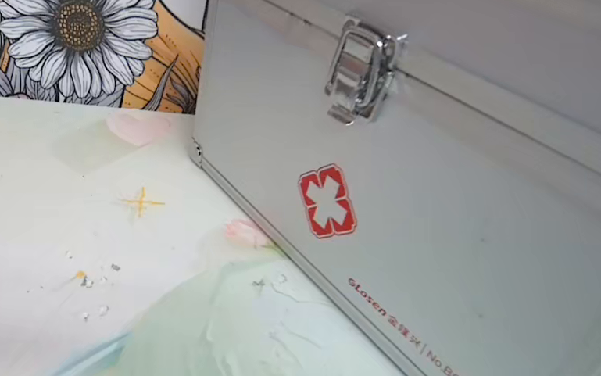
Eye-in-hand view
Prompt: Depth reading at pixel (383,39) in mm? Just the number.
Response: 238

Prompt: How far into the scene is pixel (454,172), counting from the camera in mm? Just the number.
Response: 229

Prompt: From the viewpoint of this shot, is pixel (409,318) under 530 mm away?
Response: Yes.

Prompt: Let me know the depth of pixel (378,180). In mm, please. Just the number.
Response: 257

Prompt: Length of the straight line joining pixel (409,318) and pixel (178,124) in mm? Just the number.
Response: 241

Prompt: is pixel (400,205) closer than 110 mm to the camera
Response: No.

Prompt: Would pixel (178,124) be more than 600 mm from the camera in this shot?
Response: No.

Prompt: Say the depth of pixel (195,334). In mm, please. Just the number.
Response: 258

